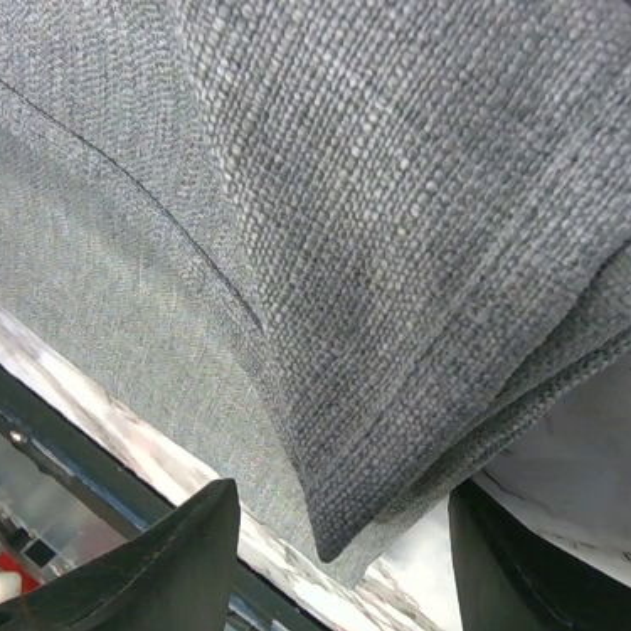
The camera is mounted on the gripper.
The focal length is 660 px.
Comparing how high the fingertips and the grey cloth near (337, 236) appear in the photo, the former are lower.
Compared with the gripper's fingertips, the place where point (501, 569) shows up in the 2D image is lower.
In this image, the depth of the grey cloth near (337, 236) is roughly 10 cm.
